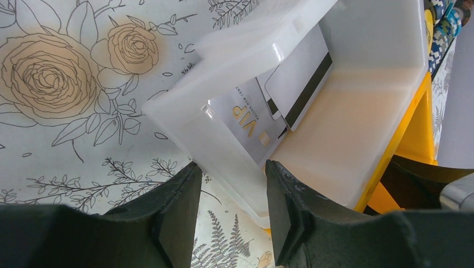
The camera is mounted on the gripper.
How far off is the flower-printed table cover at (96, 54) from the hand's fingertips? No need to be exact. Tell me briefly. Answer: 96 mm away.
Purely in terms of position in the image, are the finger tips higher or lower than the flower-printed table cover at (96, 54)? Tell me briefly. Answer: The finger tips are lower in the image.
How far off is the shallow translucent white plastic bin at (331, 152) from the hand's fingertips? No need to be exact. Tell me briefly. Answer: 79 mm away.
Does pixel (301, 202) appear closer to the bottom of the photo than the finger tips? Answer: Yes.
